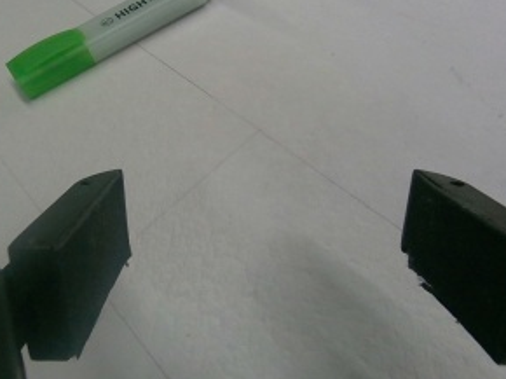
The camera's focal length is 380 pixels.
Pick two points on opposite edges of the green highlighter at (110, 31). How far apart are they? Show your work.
True size ≈ 2.2 cm
Endpoints: (101, 14), (119, 48)
Apparent size = √((119 - 101)² + (48 - 14)²) = 38 px
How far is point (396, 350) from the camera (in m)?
0.12
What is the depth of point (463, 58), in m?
0.18
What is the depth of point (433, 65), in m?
0.18
